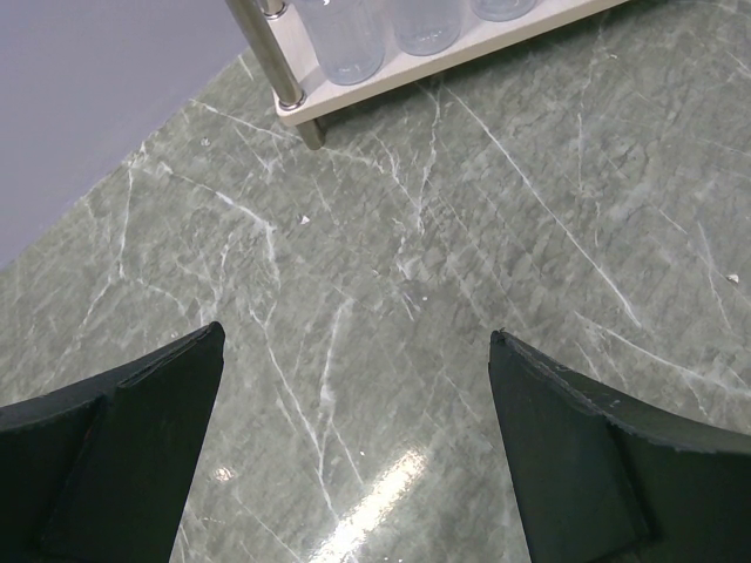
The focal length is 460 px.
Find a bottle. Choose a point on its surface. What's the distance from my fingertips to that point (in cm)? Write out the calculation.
Where the fingertips would meet: pixel (355, 339), depth ≈ 14.9 cm
Bottle: pixel (343, 29), depth ≈ 41.2 cm
Ahead = object depth − fingertip depth = 41.2 − 14.9 = 26.3 cm
Right of the fingertips ≈ -2.2 cm
Down from the fingertips ≈ -24.8 cm
Total distance = √(ahead² + right² + down²) = √(26.3² + (-2.2)² + (-24.8)²) = 36.2 cm
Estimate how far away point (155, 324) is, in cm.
47.8
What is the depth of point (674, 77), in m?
0.446
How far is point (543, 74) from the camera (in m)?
0.487
